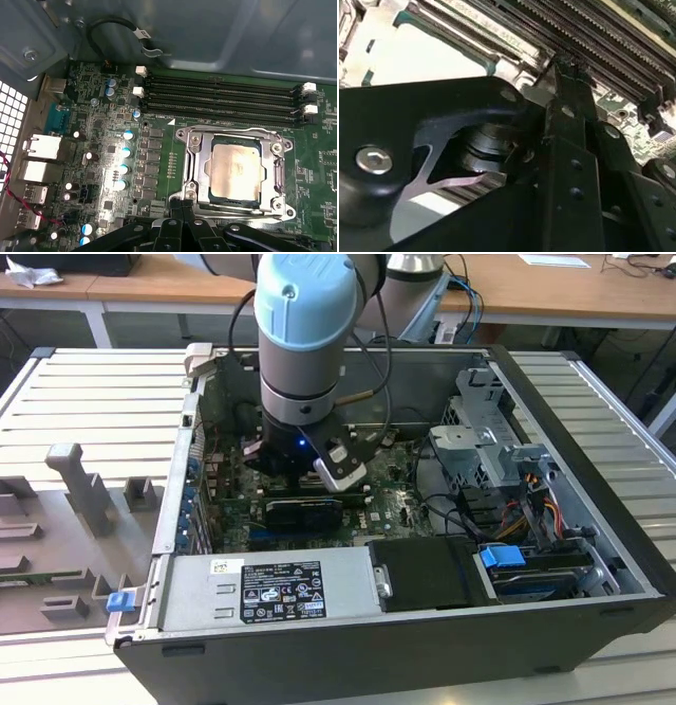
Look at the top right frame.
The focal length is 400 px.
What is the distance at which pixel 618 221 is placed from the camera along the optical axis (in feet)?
0.296

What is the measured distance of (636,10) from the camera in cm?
13.5

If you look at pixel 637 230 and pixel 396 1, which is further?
pixel 396 1

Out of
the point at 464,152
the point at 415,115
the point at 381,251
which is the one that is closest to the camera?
the point at 381,251

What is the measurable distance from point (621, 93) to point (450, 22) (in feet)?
0.240

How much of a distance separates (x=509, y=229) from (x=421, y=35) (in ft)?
0.328

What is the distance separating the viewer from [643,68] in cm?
14.9

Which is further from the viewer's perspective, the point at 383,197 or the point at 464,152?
the point at 464,152

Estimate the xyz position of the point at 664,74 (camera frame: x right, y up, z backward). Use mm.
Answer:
(61, 20, -151)

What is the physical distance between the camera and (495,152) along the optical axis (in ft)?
0.374

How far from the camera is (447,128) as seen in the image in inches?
3.75

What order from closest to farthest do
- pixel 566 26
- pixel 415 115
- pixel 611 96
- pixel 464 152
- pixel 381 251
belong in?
pixel 381 251, pixel 415 115, pixel 464 152, pixel 566 26, pixel 611 96

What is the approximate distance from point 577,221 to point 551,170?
1.4cm

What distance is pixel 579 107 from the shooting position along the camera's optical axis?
12.9 cm

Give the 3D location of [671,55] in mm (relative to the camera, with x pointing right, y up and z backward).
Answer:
(64, 27, -150)

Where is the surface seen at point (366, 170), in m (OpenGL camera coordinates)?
(-0.024, -0.007, -0.070)

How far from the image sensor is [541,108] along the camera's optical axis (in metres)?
0.123

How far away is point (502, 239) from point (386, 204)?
21mm

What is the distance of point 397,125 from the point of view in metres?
0.082

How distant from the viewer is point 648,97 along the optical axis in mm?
159

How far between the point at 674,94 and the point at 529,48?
59mm

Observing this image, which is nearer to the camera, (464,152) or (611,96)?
(464,152)
